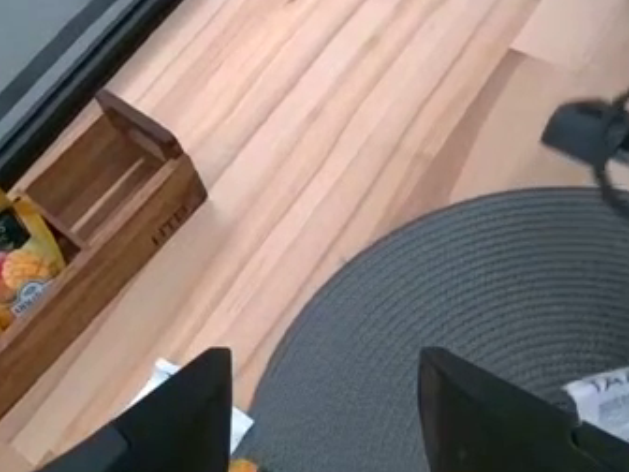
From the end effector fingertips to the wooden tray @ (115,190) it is 33.0cm.
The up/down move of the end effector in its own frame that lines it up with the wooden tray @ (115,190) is 3.1cm down.
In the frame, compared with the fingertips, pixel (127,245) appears higher.
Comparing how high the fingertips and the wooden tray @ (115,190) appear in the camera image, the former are lower.
